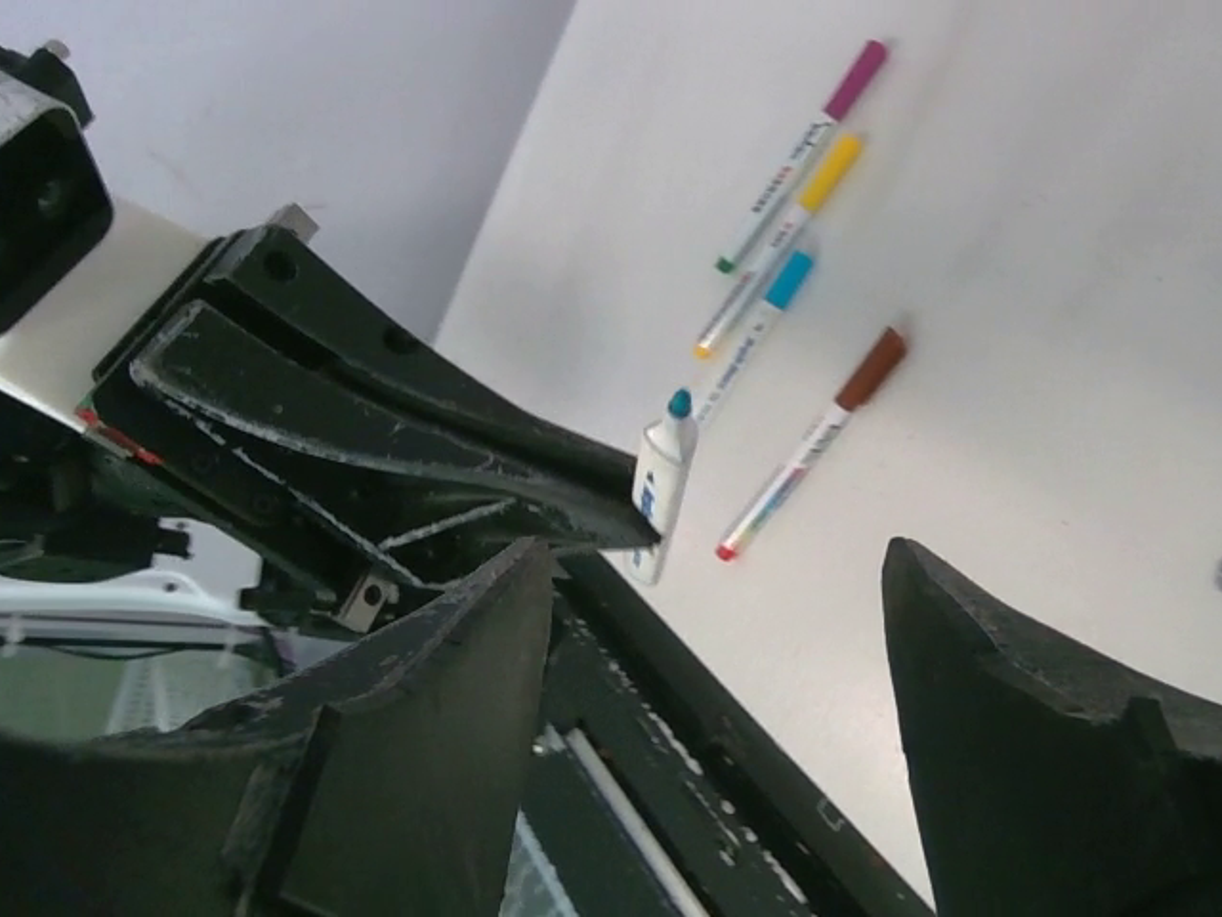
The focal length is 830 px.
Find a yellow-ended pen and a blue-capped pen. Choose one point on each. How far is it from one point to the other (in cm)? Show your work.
Yellow-ended pen: pixel (846, 151), depth ~ 41.6 cm
Blue-capped pen: pixel (716, 386), depth ~ 45.1 cm
Gap in the image plane ~ 13.4 cm
Depth gap = 45.1 - 41.6 = 3.5 cm
Straight-line distance = sqrt(gap in the image plane**2 + depth gap**2) = sqrt(13.4**2 + 3.5**2) = 13.8 cm
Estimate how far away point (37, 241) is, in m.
0.180
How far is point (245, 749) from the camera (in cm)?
5.9
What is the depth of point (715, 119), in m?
0.506
